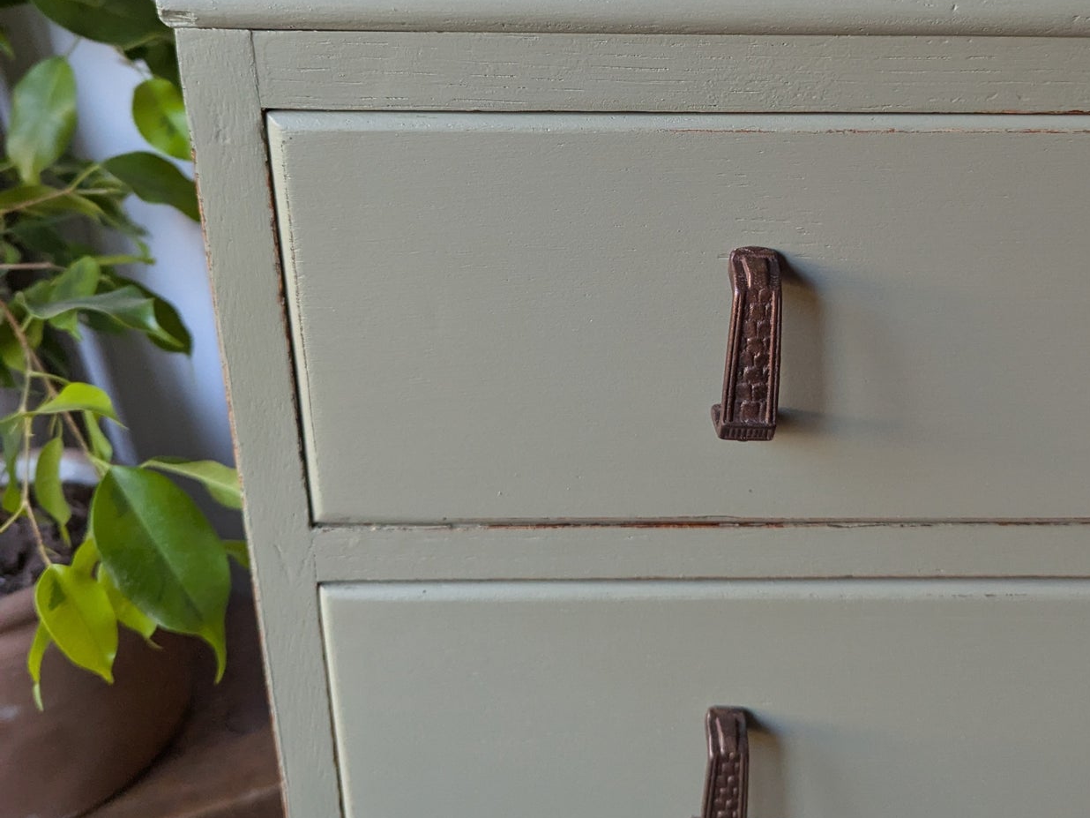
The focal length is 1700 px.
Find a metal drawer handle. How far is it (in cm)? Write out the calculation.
Pixel: (750, 348)
Endpoints: (745, 440), (757, 246)
Apparent size = √((757 − 745)² + (440 − 246)²) = 194 px
Physical size ≈ 9.4 cm
Depth = focal length × physical size / apparent size = 1700 × 9.4 / 194 = 82.4 cm
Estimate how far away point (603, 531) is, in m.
0.883
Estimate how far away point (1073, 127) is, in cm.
80.9
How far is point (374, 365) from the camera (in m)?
0.845
